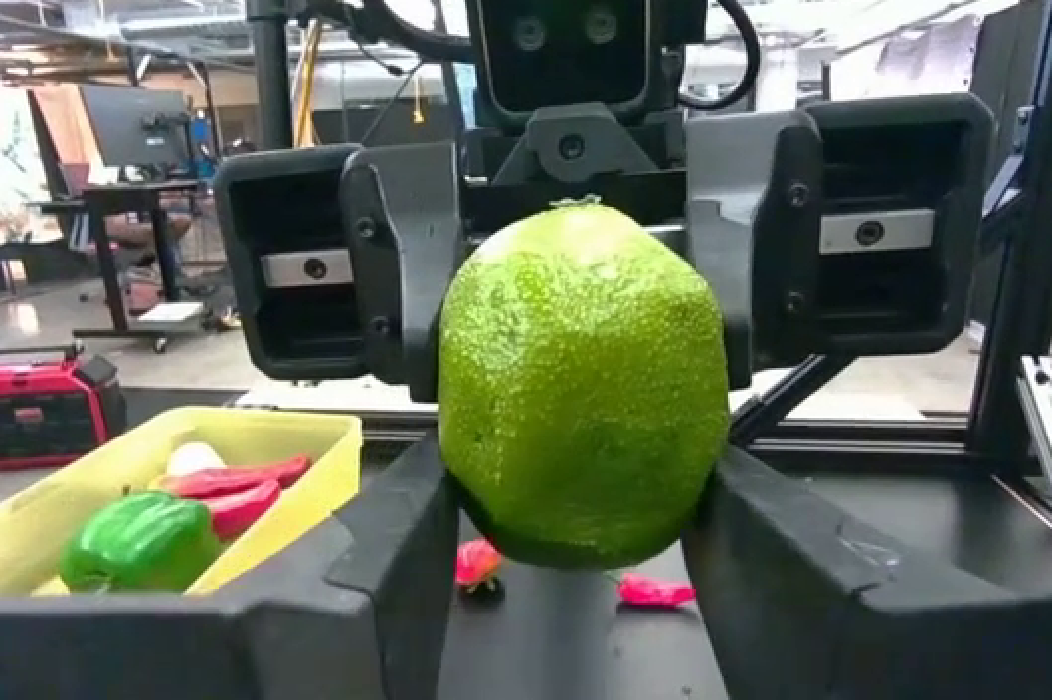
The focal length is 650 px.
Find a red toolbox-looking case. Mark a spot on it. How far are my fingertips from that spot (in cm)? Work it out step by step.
Where the fingertips would meet: at (570, 460), depth ≈ 11.0 cm
Red toolbox-looking case: at (38, 406), depth ≈ 238.1 cm
Ahead = object depth − fingertip depth = 238.1 − 11.0 = 227.1 cm
Right of the fingertips ≈ -177.3 cm
Down from the fingertips ≈ 20.0 cm
Straight-line distance = √(ahead² + right² + down²) = √(227.1² + (-177.3)² + 20.0²) = 288.8 cm
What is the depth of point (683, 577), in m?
0.423
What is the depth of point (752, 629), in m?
0.077
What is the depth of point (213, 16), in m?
5.026
